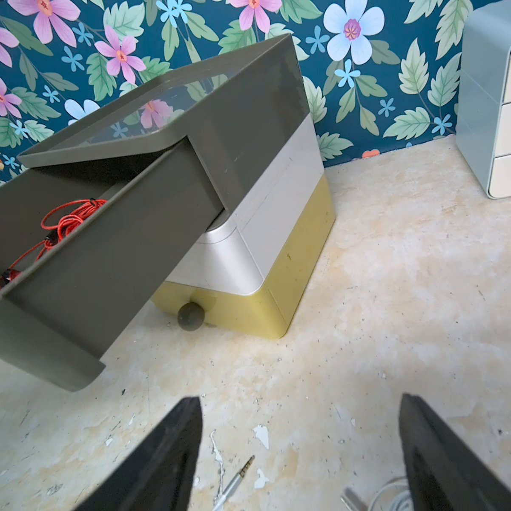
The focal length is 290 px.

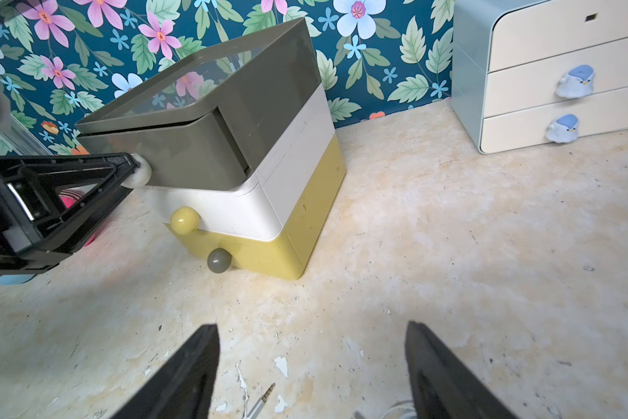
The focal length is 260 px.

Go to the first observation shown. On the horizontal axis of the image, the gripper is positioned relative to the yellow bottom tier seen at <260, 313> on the right.
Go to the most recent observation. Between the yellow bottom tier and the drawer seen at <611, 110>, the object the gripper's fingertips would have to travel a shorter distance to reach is the yellow bottom tier.
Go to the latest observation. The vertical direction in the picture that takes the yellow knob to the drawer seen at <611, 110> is up.
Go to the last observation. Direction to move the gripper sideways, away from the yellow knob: right.
